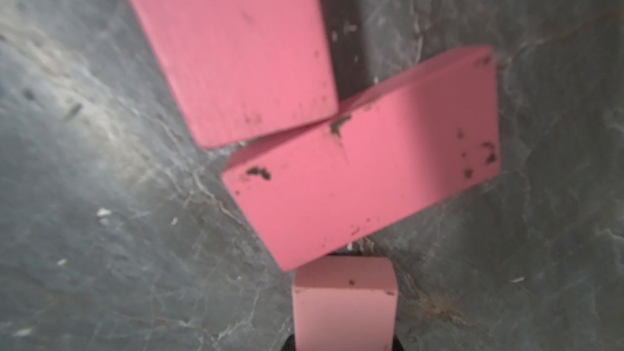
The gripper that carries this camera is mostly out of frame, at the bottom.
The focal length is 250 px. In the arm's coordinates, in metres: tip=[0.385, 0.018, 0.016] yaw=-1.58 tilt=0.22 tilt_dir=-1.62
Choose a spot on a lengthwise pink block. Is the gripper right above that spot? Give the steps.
Lengthwise pink block: at (235, 31)
Going straight down, the gripper lands at: (346, 347)
Error right in the image ≈ -0.022 m
Error up in the image ≈ 0.093 m
Image right, in the arm's axes = (cos(yaw), sin(yaw)) = (cos(-1.58), sin(-1.58)) = (-0.009, -1.000)
Image up, in the arm's axes = (-sin(yaw), cos(yaw)) = (1.000, -0.009)
Move = error right × image right + error up × image up = -0.022 × (-0.009, -1.000) + 0.093 × (1.000, -0.009) = (0.093, 0.021) m
New position = tip + move = (0.385, 0.018) + (0.093, 0.021) = (0.478, 0.039) m
Length of the move = √(0.093² + 0.021²) = 0.095 m
Lined up (within 0.02 m)? 0.095 ≥ 0.02, so no
